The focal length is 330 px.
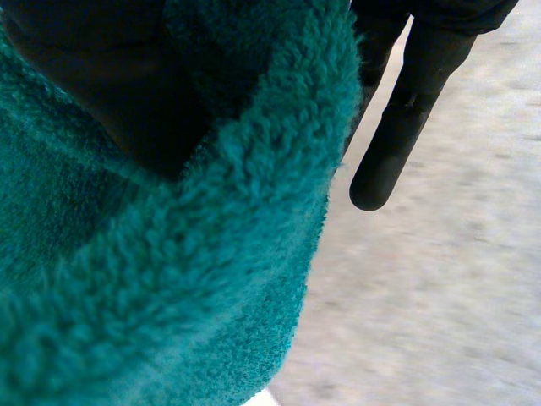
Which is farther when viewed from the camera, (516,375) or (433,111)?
(433,111)

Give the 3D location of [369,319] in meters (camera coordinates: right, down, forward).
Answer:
(0.154, 0.180, 0.501)

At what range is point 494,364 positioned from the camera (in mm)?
439

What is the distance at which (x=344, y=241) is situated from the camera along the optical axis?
0.547m

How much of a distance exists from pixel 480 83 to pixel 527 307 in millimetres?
358

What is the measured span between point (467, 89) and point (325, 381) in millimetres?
527

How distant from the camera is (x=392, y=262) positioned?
515 millimetres

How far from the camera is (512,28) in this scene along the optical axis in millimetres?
566

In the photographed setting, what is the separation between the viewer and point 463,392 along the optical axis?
0.440 metres

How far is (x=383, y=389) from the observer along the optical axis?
46.9 centimetres

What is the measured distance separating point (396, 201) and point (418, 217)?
0.133 feet

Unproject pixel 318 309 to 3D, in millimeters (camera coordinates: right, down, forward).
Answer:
(80, 174, 527)

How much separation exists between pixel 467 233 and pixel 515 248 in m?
0.063

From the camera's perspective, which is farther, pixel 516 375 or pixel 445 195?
pixel 445 195

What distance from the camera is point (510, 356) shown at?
436 mm

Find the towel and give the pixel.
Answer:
(168, 279)

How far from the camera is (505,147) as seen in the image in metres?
0.514
